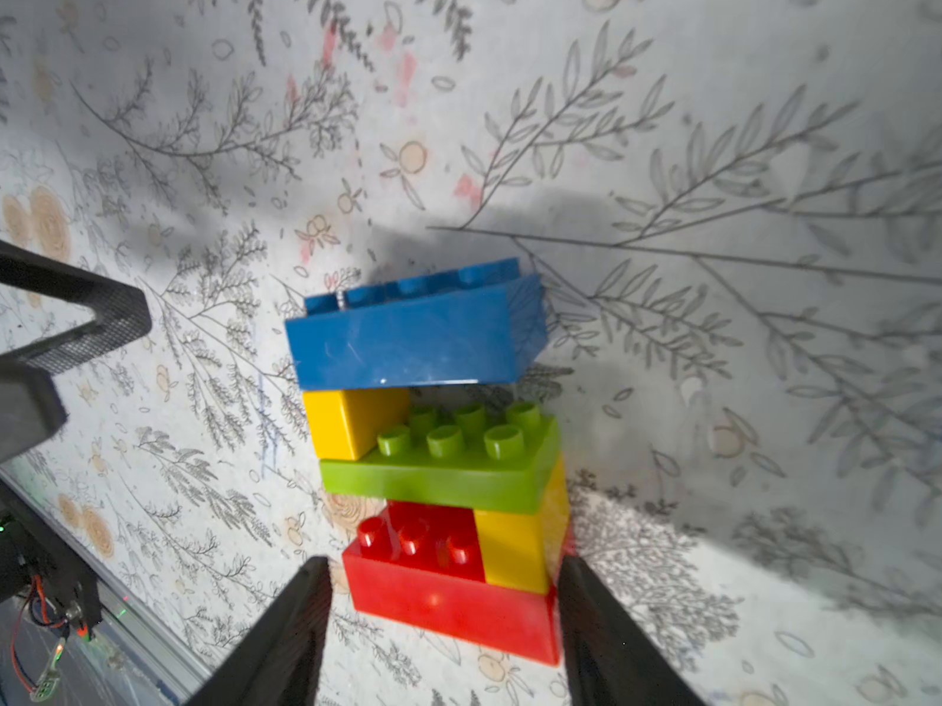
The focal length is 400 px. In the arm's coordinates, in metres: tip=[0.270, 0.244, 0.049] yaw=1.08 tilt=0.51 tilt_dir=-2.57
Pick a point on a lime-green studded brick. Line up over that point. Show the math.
Lime-green studded brick: at (462, 461)
Where the gripper would land: (460, 554)
Offset right in the image ≈ 0.001 m
Offset up in the image ≈ 0.026 m
Image right, in the arm's axes = (cos(yaw), sin(yaw)) = (cos(1.08), sin(1.08)) = (0.471, 0.882)
Image up, in the arm's axes = (-sin(yaw), cos(yaw)) = (-0.882, 0.471)
Move = offset right * image right + offset up * image up = 0.001 * (0.471, 0.882) + 0.026 * (-0.882, 0.471) = (-0.022, 0.013) m
Target = tip + move = (0.270, 0.244) + (-0.022, 0.013) = (0.248, 0.257) m
Distance to move = sqrt((-0.022)^2 + 0.013^2) = 0.026 m
Lined up before the move (within 0.02 m)? 0.026 >= 0.02, so no
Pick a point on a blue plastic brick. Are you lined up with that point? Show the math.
Blue plastic brick: at (455, 326)
Where the gripper would land: (460, 554)
Offset right in the image ≈ 0.000 m
Offset up in the image ≈ 0.057 m
Image right, in the arm's axes = (cos(yaw), sin(yaw)) = (cos(1.08), sin(1.08)) = (0.471, 0.882)
Image up, in the arm's axes = (-sin(yaw), cos(yaw)) = (-0.882, 0.471)
Move = offset right * image right + offset up * image up = 0.000 * (0.471, 0.882) + 0.057 * (-0.882, 0.471) = (-0.050, 0.027) m
Target = tip + move = (0.270, 0.244) + (-0.050, 0.027) = (0.220, 0.271) m
Distance to move = sqrt((-0.050)^2 + 0.027^2) = 0.057 m
Lined up (within 0.02 m)? 0.057 >= 0.02, so no
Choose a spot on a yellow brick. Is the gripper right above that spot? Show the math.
Yellow brick: at (348, 417)
Where the gripper would land: (460, 554)
Offset right in the image ≈ -0.031 m
Offset up in the image ≈ 0.031 m
Image right, in the arm's axes = (cos(yaw), sin(yaw)) = (cos(1.08), sin(1.08)) = (0.471, 0.882)
Image up, in the arm's axes = (-sin(yaw), cos(yaw)) = (-0.882, 0.471)
Move = offset right * image right + offset up * image up = -0.031 * (0.471, 0.882) + 0.031 * (-0.882, 0.471) = (-0.042, -0.013) m
Target = tip + move = (0.270, 0.244) + (-0.042, -0.013) = (0.228, 0.231) m
Distance to move = sqrt((-0.042)^2 + (-0.013)^2) = 0.044 m
Lined up (within 0.02 m)? 0.044 >= 0.02, so no
